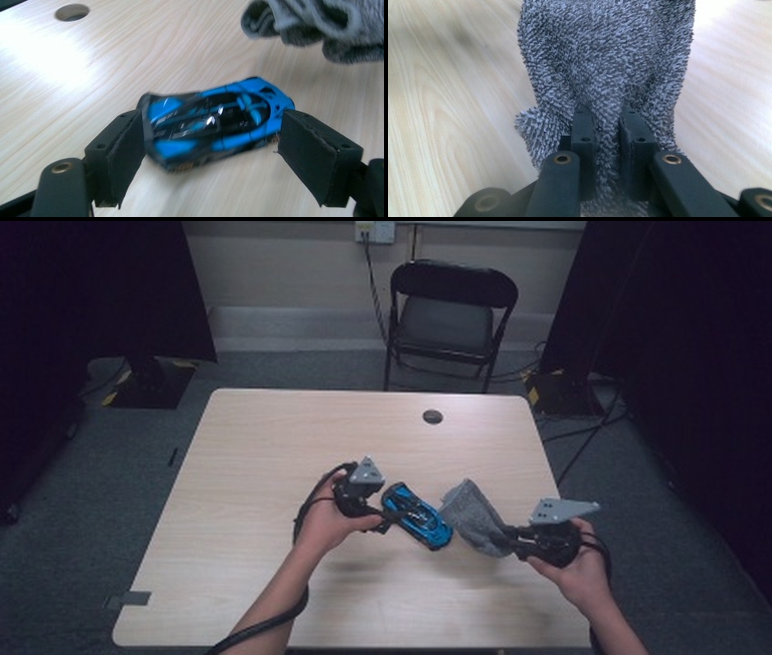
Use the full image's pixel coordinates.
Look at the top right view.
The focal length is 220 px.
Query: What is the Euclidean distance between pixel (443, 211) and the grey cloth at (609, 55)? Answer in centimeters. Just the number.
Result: 17.5
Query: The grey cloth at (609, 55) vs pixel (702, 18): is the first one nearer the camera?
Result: yes
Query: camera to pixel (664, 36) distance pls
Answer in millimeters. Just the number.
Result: 94
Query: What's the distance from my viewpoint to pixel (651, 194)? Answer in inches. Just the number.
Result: 2.6
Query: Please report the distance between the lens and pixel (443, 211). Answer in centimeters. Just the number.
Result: 16.9
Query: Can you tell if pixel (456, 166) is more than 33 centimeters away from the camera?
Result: no
